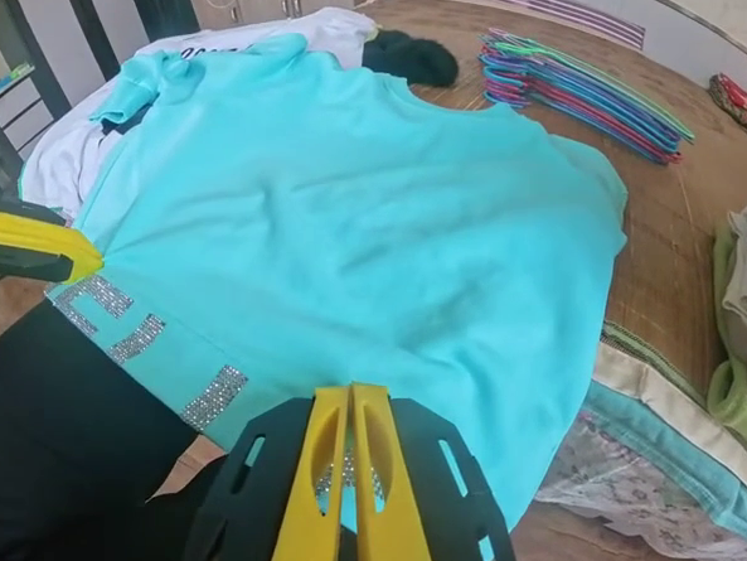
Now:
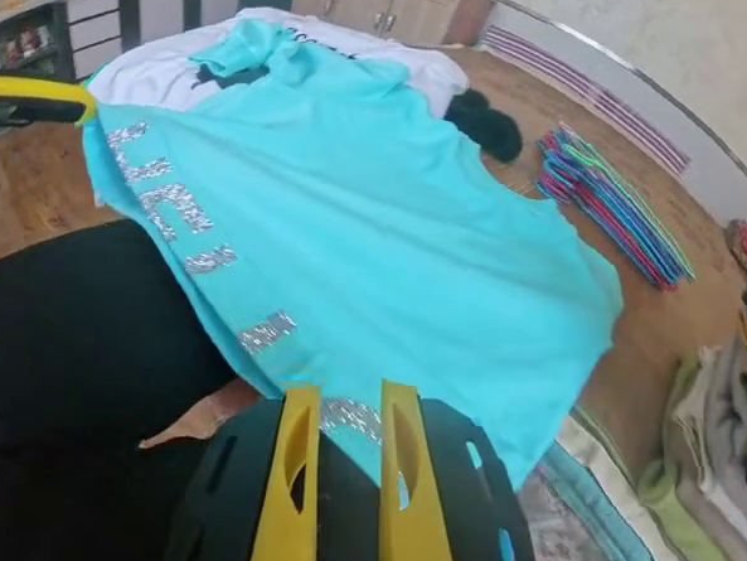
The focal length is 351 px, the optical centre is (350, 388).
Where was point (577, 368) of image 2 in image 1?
[593, 283]
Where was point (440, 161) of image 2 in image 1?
[365, 110]
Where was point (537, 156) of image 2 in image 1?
[478, 70]
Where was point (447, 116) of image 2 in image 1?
[363, 64]
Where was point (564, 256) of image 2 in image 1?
[538, 158]
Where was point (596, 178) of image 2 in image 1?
[545, 66]
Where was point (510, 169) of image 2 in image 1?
[453, 92]
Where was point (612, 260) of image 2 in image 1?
[596, 145]
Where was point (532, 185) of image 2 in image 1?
[481, 99]
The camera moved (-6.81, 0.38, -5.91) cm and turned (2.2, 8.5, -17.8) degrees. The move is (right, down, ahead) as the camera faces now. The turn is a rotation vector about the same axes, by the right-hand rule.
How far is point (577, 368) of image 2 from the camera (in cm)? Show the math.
Match in image 1: (593, 283)
Lens distortion: too large to triangulate
Estimated depth ≈ 34.0 cm
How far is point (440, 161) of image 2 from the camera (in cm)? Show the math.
Match in image 1: (365, 110)
Lens distortion: too large to triangulate
Estimated depth ≈ 49.6 cm
